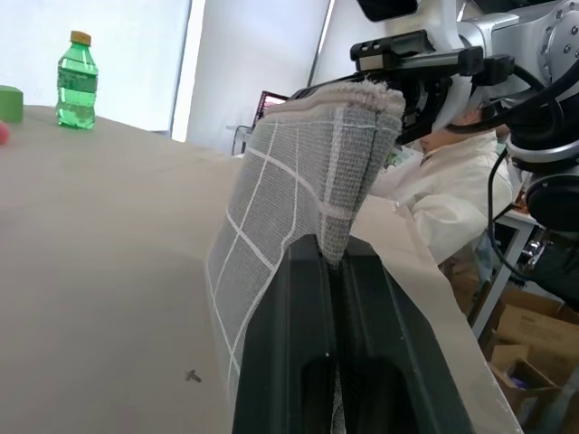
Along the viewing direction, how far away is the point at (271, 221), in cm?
14.3 centimetres.
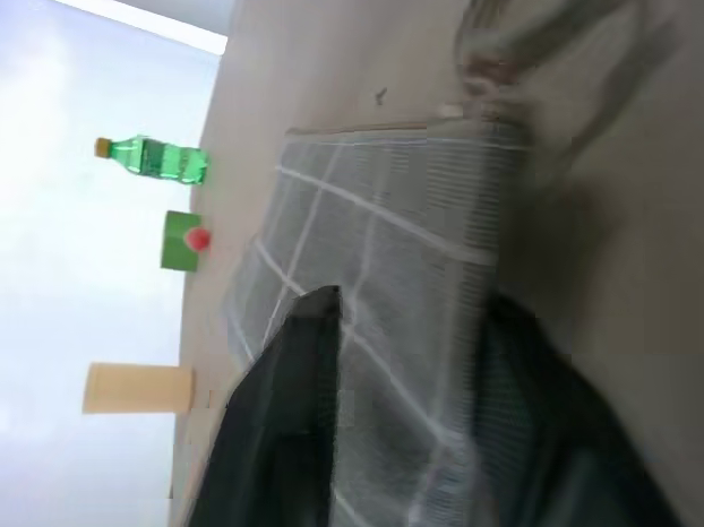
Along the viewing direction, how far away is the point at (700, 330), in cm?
6.8 centimetres.
